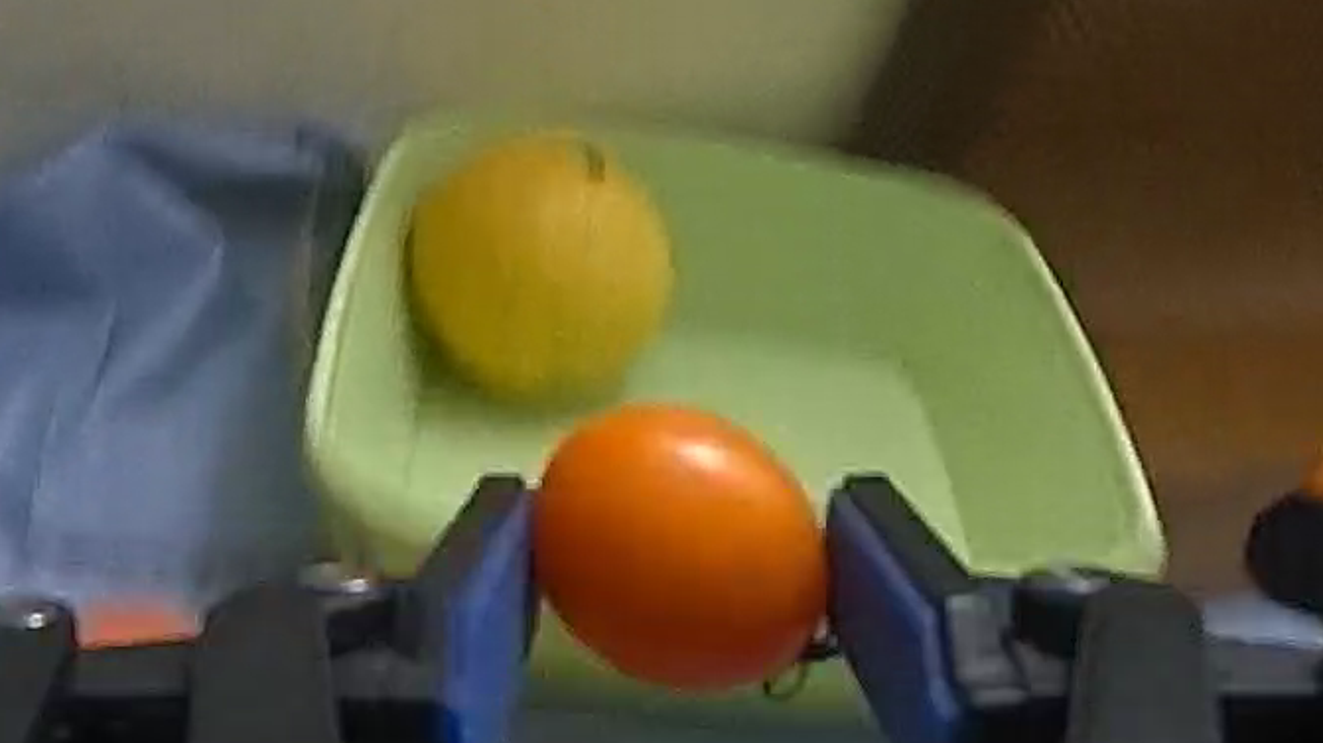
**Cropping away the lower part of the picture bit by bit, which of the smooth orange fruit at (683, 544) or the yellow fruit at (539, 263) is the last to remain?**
the yellow fruit

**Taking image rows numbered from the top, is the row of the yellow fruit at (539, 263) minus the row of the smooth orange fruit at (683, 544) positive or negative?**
negative

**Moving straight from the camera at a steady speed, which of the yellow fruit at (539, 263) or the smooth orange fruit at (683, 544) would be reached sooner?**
the smooth orange fruit

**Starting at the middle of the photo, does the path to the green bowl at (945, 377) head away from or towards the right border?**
towards

